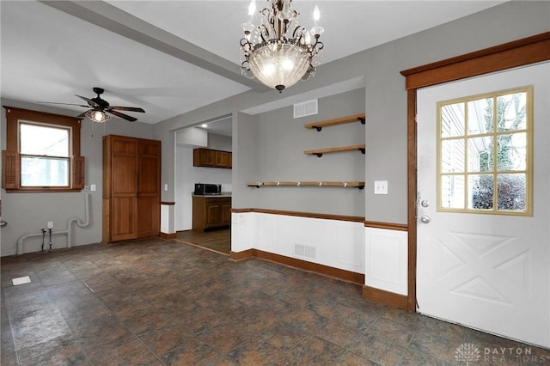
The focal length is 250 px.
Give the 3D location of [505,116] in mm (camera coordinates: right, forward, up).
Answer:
(1884, 2061, 544)

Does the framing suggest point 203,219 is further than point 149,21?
Yes

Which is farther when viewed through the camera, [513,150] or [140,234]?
[140,234]

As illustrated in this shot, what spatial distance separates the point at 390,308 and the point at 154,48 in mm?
3590

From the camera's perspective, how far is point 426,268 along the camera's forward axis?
2398 millimetres

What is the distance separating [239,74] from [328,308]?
9.42 ft

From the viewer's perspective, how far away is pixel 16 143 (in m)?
4.38

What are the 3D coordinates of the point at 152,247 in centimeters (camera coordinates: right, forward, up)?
(-241, 497, -128)

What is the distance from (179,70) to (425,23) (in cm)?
283

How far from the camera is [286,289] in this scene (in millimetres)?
2953

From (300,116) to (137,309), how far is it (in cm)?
311

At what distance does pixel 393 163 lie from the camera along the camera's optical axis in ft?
8.48

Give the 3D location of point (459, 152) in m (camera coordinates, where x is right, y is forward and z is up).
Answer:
(1.65, 2.26, 0.27)

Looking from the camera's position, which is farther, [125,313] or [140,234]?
[140,234]

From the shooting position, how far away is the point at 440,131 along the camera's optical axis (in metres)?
2.35

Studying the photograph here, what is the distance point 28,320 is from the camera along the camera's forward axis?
2270 mm

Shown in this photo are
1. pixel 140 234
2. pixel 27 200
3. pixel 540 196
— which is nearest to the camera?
pixel 540 196

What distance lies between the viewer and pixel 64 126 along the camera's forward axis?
493 centimetres

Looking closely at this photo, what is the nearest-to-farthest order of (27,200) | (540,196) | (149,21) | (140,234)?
(540,196) → (149,21) → (27,200) → (140,234)

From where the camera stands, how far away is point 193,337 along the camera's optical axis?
6.67ft

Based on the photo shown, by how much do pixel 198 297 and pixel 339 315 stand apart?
1480mm

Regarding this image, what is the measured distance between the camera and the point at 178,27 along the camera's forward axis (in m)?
2.42

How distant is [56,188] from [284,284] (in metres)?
4.74
